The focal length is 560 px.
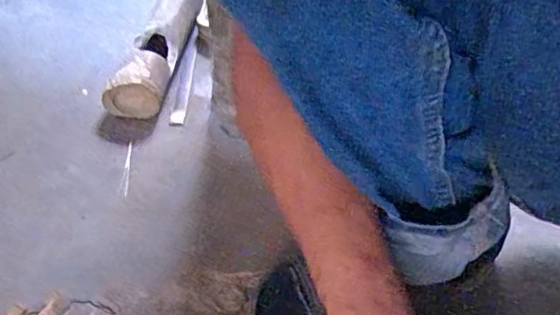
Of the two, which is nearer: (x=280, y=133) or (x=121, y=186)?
(x=280, y=133)

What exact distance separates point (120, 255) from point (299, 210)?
0.248 meters

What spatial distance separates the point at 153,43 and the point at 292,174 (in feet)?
1.457

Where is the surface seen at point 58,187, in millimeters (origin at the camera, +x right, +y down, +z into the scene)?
(-248, 34, 609)

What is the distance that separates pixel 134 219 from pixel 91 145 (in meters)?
0.138

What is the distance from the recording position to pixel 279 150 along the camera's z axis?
39.8cm

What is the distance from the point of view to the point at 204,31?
2.780 feet

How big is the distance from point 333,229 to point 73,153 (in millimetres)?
413

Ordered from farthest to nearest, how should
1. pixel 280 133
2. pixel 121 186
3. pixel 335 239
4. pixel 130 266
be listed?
pixel 121 186
pixel 130 266
pixel 280 133
pixel 335 239

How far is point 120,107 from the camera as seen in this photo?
68.6 centimetres

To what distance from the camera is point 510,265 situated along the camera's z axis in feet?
1.797

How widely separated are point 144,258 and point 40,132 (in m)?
0.251

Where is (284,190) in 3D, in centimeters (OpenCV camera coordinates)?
(0.3, 2.3, 38.8)

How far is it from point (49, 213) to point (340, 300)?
371 millimetres

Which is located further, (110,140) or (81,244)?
(110,140)

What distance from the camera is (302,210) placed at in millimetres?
376

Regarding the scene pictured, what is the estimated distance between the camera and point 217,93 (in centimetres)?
66.8

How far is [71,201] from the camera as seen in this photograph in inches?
23.56

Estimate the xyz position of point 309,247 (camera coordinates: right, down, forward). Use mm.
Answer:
(19, 59, 360)

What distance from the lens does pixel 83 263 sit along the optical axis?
533mm

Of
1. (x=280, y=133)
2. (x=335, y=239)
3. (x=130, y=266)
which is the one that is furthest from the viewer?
(x=130, y=266)

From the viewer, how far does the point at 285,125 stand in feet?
1.293

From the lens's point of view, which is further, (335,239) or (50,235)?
(50,235)
